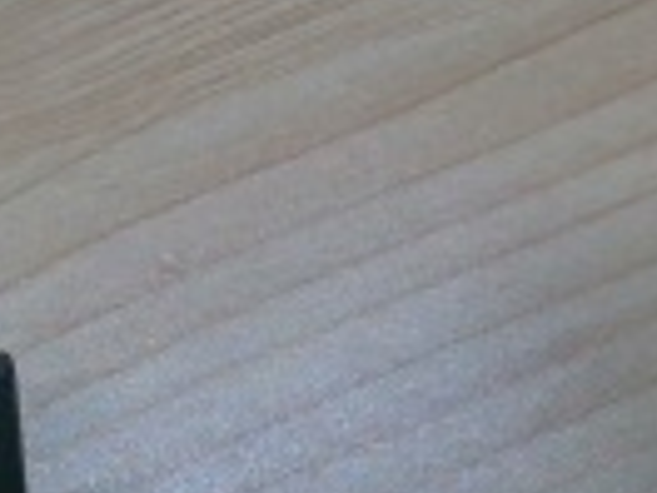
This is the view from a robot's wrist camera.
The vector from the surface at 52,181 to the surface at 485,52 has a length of 6 cm.
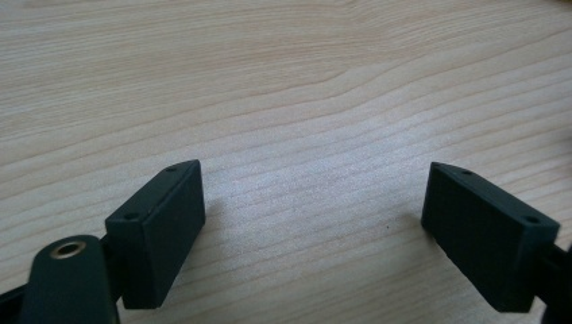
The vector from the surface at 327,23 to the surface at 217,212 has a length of 11 cm.
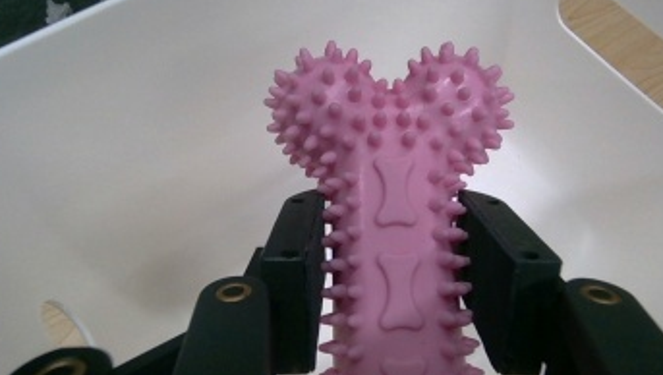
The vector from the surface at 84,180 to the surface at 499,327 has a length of 15 cm.
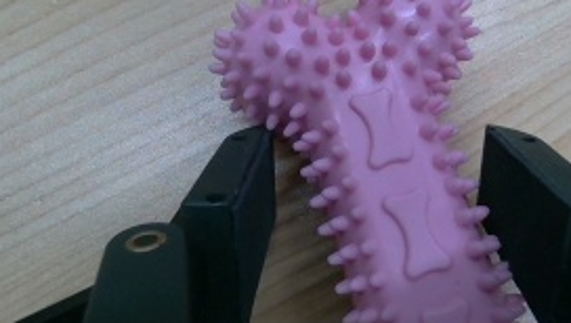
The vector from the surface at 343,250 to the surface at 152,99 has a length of 7 cm.
